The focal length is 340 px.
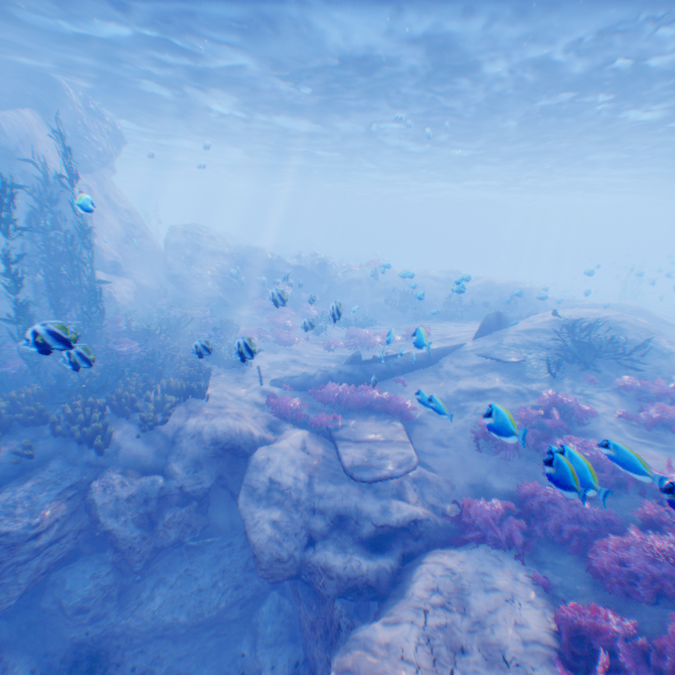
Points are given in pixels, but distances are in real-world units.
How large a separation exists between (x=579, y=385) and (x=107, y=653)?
14873mm

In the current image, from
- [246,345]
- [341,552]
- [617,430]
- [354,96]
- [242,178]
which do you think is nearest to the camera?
[246,345]

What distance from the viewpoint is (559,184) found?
42375 millimetres

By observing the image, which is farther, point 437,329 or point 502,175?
point 502,175

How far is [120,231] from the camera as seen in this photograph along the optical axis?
21.2 metres

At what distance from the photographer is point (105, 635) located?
8000 millimetres

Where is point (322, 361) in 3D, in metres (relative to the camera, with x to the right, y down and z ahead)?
(-0.73, 1.13, 16.05)

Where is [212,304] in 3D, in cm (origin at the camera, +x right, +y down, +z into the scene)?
(-773, -205, 2088)

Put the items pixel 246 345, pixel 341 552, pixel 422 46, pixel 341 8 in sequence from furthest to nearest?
pixel 422 46 > pixel 341 8 > pixel 341 552 > pixel 246 345

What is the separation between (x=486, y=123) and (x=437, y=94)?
6.07 m

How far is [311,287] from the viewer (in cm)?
2553

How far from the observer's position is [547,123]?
20.7 meters

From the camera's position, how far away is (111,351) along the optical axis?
39.8 ft

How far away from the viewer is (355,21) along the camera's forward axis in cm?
1160

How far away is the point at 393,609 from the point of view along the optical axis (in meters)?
6.60

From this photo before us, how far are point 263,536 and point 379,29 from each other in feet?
53.5

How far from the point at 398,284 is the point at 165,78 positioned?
1808cm

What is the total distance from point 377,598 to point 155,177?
72018 mm

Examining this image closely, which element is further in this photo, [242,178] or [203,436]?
[242,178]

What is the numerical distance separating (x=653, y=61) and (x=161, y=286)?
2538 centimetres

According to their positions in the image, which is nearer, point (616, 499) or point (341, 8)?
point (616, 499)

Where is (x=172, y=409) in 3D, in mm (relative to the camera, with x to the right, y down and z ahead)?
(-4818, 2109, 9852)

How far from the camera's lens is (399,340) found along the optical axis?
17.6m
